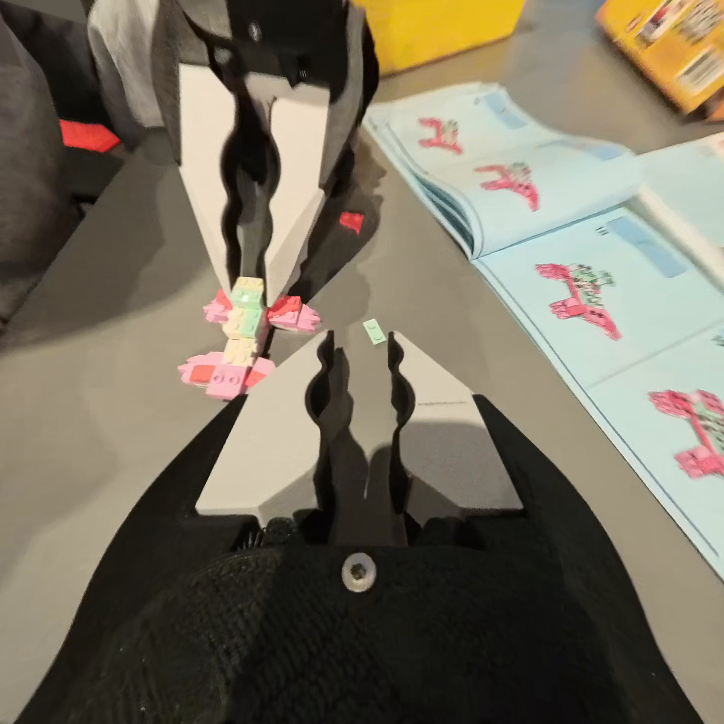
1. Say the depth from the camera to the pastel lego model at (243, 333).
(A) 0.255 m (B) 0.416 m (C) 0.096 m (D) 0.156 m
(D)
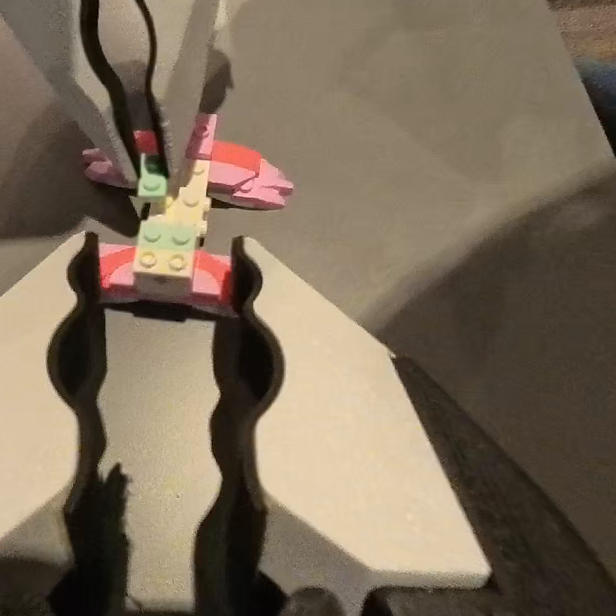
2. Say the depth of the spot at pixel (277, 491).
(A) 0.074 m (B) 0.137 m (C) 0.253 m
(A)
